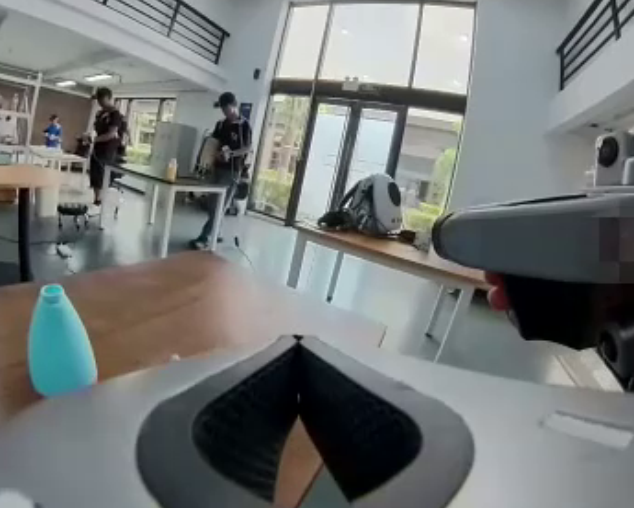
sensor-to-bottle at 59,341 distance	0.23 m
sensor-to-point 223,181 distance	2.73 m
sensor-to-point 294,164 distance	4.70 m
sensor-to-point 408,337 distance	2.22 m
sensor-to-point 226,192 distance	2.81 m
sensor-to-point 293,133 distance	4.59 m
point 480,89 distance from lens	3.29 m
